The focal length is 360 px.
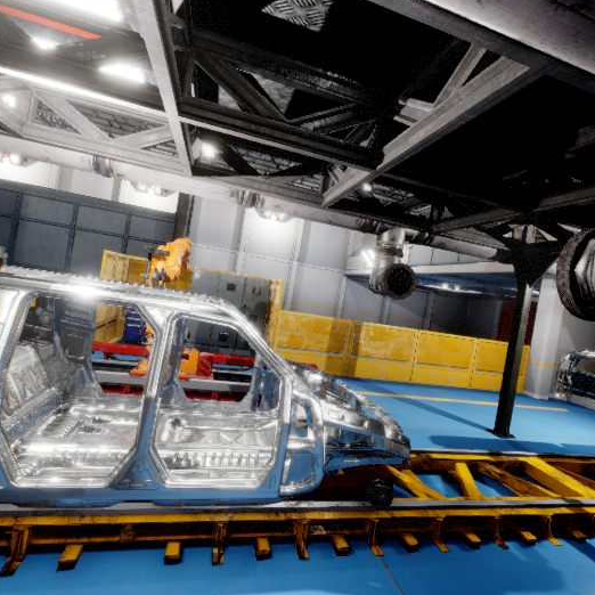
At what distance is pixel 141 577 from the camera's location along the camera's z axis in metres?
2.51

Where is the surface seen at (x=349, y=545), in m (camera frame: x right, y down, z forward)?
(0.45, 2.10, 3.07)

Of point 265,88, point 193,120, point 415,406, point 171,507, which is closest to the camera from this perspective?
point 171,507

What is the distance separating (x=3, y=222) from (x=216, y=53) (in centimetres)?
1631

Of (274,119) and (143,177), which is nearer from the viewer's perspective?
(274,119)

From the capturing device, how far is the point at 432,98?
3621 mm

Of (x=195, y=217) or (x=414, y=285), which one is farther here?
(x=195, y=217)

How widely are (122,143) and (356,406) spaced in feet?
15.0

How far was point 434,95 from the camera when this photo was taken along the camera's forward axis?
140 inches

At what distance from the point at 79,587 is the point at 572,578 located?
3818 mm

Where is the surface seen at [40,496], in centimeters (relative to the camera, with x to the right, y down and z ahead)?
(-159, 124, 239)

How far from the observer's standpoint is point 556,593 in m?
2.79

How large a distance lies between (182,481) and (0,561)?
1222 millimetres

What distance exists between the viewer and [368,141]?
4.00 meters

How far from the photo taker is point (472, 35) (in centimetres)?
169

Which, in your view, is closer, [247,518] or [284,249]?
[247,518]

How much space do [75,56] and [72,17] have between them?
0.29 meters

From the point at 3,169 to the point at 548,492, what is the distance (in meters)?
30.3

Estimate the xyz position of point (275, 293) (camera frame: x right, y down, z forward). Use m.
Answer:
(-0.58, -0.11, 10.04)

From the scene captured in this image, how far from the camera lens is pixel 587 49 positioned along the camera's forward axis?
142cm

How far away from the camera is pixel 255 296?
33.7 ft

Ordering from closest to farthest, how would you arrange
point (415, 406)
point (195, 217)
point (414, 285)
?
point (414, 285) < point (415, 406) < point (195, 217)

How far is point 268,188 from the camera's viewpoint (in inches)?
215
